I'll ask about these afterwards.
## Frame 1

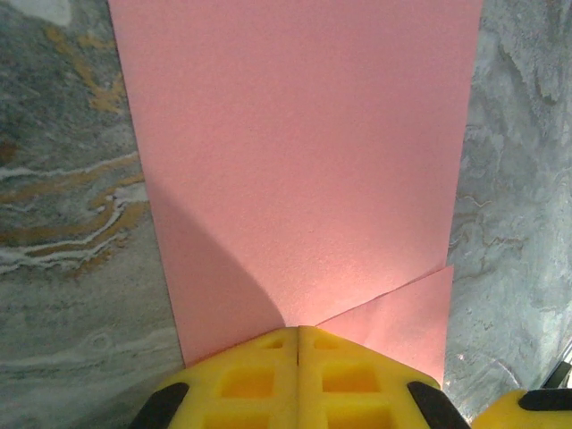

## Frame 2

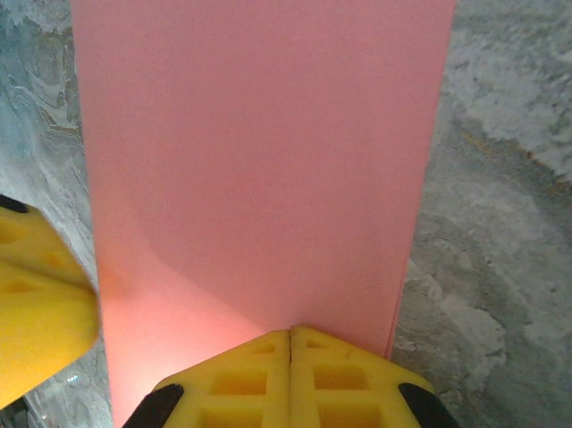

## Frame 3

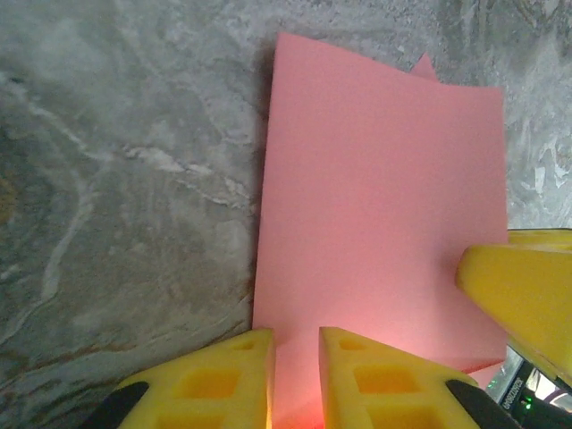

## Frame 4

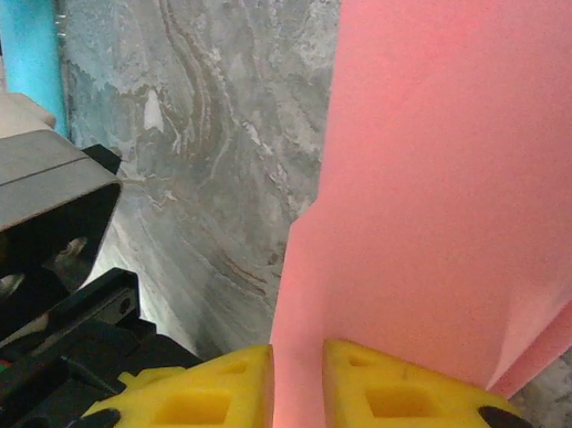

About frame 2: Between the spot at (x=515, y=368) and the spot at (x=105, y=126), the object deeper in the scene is the spot at (x=105, y=126).
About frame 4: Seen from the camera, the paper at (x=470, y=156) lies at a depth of 68 mm.
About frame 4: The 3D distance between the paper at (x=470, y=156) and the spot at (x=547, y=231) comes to 16 mm.
